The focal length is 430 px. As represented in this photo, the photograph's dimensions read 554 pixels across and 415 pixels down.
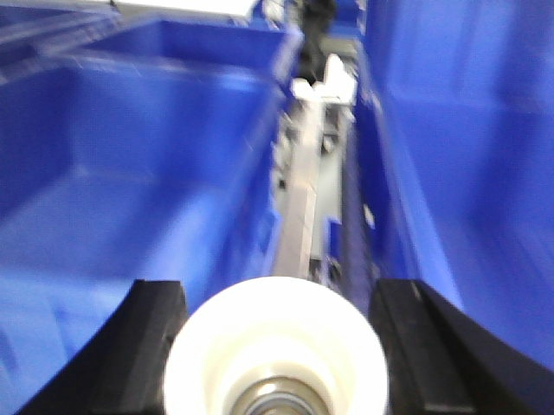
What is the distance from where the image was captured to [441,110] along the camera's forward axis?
543 millimetres

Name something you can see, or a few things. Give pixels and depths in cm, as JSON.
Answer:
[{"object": "metal rail", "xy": [299, 207], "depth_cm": 63.0}]

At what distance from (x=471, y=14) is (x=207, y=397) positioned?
58.9 cm

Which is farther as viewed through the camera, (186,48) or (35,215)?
(186,48)

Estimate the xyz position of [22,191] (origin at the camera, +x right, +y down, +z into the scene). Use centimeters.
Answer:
(-32.9, -0.4, 55.2)

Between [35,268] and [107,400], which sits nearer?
[107,400]

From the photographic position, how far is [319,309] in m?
0.10

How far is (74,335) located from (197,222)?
32.4cm

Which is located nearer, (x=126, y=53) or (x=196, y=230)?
(x=196, y=230)

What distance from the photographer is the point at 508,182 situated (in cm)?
55.9

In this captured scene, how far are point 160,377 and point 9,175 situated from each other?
54.6 centimetres

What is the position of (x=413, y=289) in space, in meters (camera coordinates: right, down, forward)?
(0.033, 0.023, 0.105)

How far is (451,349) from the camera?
0.08m

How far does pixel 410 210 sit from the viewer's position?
315mm

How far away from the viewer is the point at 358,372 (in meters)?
0.09

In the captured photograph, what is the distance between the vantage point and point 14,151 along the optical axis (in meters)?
0.54

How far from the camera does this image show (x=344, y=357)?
0.10 meters

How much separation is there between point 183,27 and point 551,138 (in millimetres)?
754
